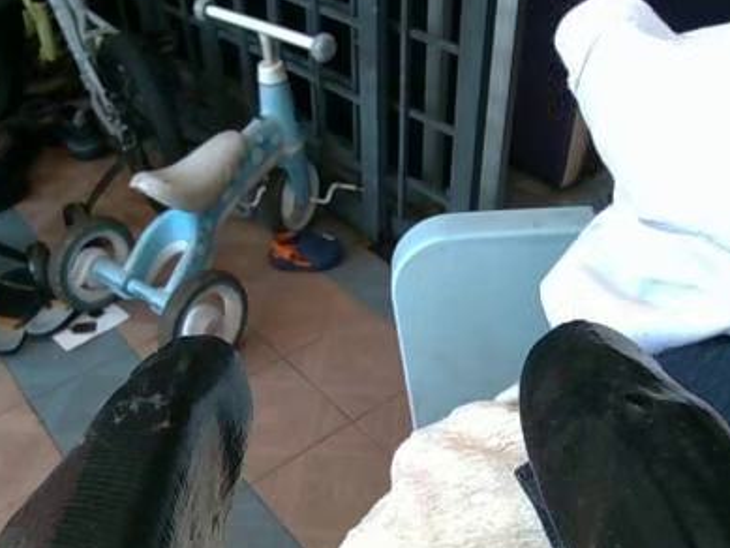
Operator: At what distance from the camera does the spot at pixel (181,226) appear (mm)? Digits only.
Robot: 1229
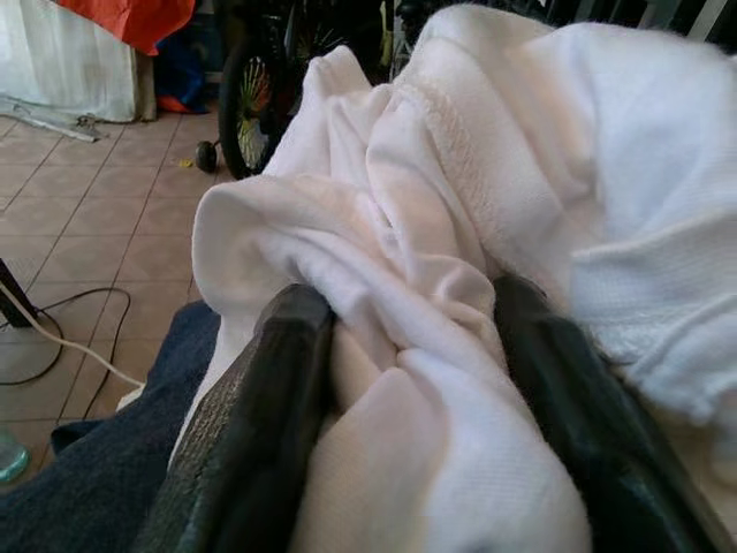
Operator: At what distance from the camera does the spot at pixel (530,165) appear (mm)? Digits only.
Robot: 88
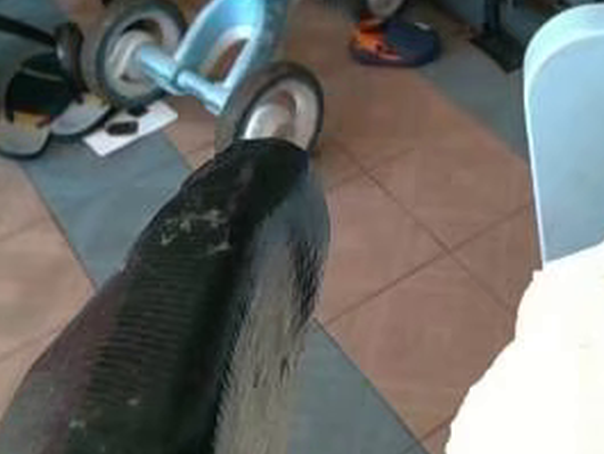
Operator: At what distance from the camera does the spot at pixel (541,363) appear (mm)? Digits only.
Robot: 300
